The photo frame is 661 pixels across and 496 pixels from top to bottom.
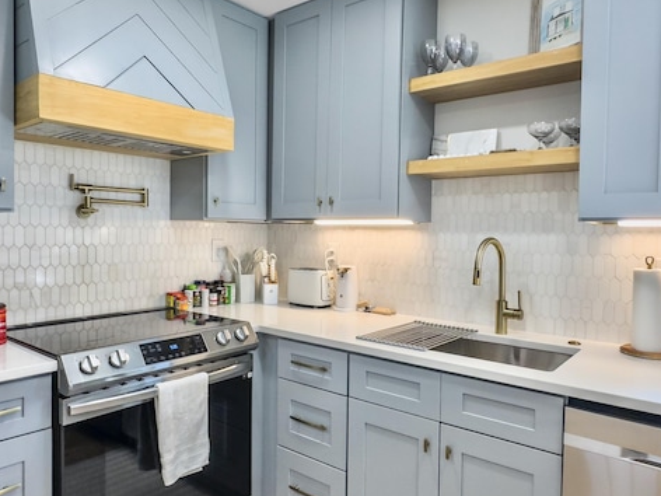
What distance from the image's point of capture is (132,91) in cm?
193

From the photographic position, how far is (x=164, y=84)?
205 centimetres

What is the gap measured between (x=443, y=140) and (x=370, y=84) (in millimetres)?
435

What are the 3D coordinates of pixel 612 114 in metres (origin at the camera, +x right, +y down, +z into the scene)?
(0.95, -0.45, 1.63)

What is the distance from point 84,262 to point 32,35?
3.37ft

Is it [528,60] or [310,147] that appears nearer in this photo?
[528,60]

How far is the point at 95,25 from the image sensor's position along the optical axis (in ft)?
6.15

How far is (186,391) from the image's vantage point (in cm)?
188

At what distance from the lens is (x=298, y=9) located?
2560 mm

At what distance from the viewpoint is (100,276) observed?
2.41 meters

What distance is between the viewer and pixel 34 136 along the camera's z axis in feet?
6.69

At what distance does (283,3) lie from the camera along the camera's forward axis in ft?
8.37

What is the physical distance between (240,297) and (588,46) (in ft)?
6.93

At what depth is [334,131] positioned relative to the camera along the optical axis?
242 cm

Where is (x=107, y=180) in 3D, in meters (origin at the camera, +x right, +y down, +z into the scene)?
(-1.07, -0.33, 2.41)

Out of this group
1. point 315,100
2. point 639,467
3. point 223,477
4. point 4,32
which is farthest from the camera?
point 315,100

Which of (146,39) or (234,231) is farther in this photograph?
(234,231)

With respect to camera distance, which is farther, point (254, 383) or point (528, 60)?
point (254, 383)

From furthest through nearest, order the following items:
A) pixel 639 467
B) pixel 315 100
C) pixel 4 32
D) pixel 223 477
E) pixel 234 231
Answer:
pixel 234 231 → pixel 315 100 → pixel 223 477 → pixel 4 32 → pixel 639 467

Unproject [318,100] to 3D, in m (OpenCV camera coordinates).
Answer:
(-0.06, -0.74, 2.49)

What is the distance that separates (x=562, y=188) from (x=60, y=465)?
6.86 ft

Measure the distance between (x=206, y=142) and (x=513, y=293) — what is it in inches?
58.9

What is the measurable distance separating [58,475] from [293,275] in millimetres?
1432
